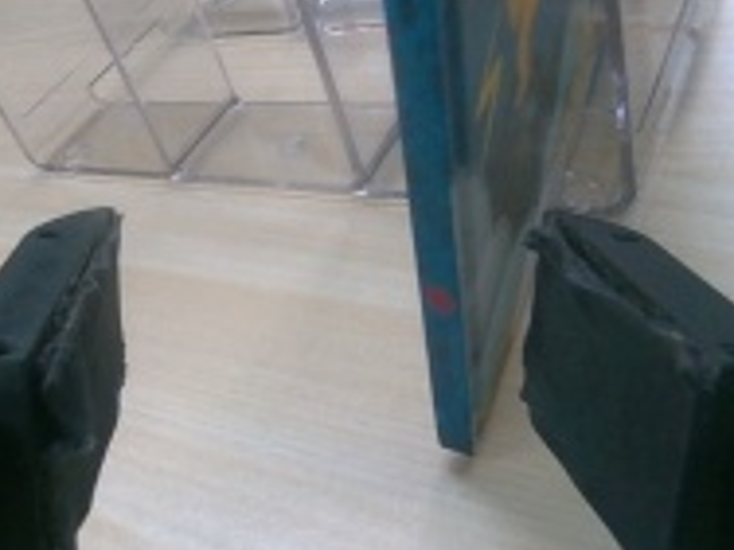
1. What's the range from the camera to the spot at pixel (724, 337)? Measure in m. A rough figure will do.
0.08 metres
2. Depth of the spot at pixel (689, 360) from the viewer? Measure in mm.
77 millimetres
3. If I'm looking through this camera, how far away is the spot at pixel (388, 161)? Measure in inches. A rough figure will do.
11 inches
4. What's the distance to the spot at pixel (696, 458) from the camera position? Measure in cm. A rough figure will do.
8 centimetres
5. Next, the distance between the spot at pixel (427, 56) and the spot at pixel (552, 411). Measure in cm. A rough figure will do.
5 centimetres
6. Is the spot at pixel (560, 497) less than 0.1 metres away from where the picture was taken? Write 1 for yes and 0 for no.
0
